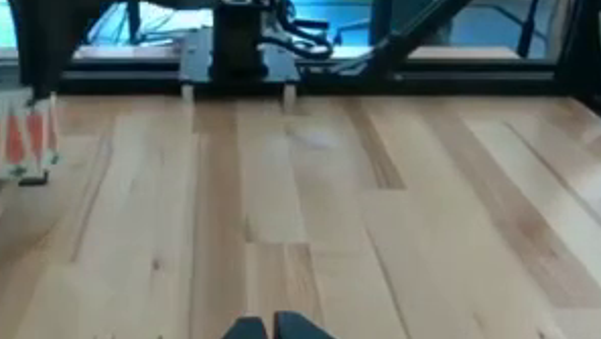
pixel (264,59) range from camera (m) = 0.719
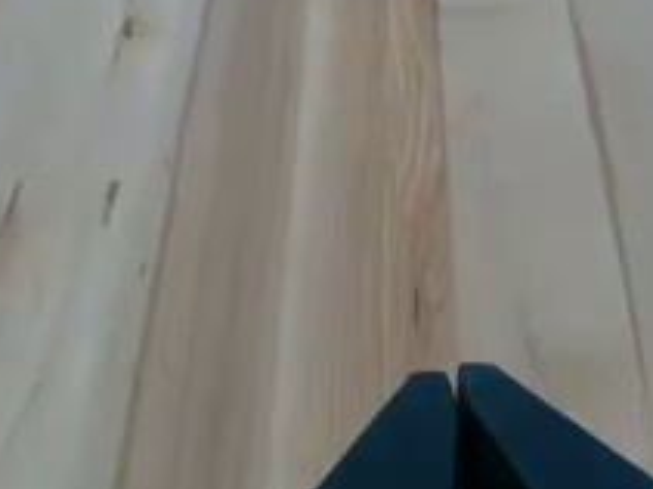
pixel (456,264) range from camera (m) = 0.258
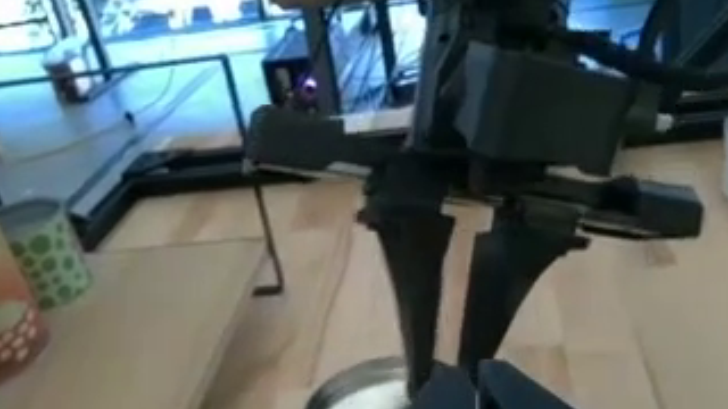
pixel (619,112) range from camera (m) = 0.236
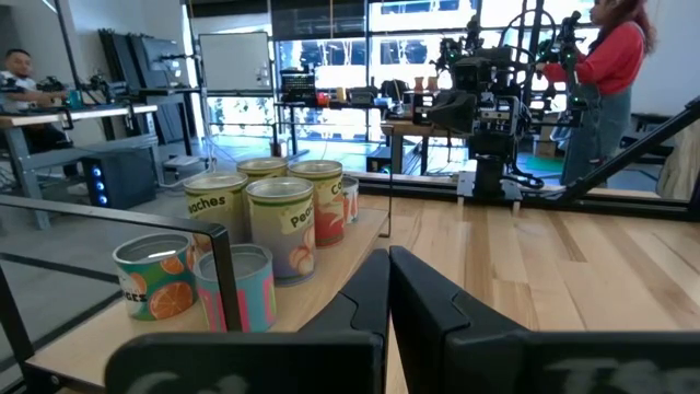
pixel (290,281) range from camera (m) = 0.359
